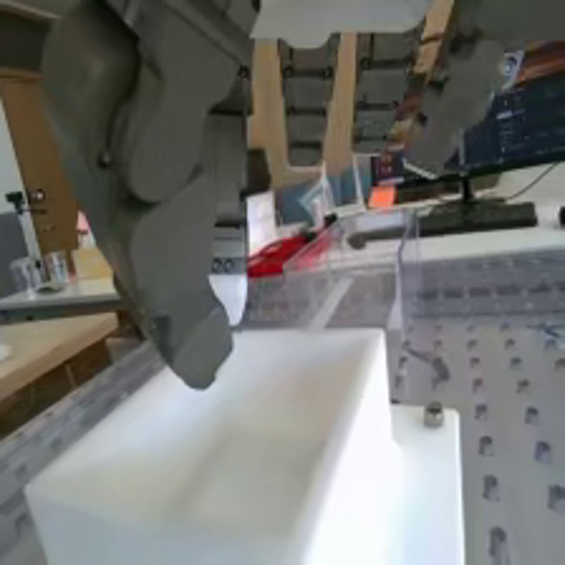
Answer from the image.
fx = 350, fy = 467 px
(1) Estimate depth: the spot at pixel column 551, row 258. Roughly is fine.
Solution: ~0.4 m
(2) What is the distance between the spot at pixel column 273, row 81 and the spot at pixel column 551, row 258, measured point to point? Roughly is fine.
Solution: ~2.8 m
(3) The spot at pixel column 513, row 359 or the spot at pixel column 266, row 187: which one is farther away from the camera?
Solution: the spot at pixel column 266, row 187
(4) What is the distance between the spot at pixel column 266, row 187 and the spot at pixel column 258, row 107, measured point to point? Roughly is fine.
Solution: ~1.8 m
(5) Compute the depth of the spot at pixel column 273, row 81 in camera coordinates. Roughly is fine.
Solution: ~2.9 m
(6) Checking: how far is the spot at pixel column 258, row 107 from my camera right now? Roughly is fine.
Solution: ~3.0 m
(7) What's the length of the vector from the spot at pixel column 56, row 271 to the spot at pixel column 298, row 361? Roughly is fine.
Solution: ~1.7 m
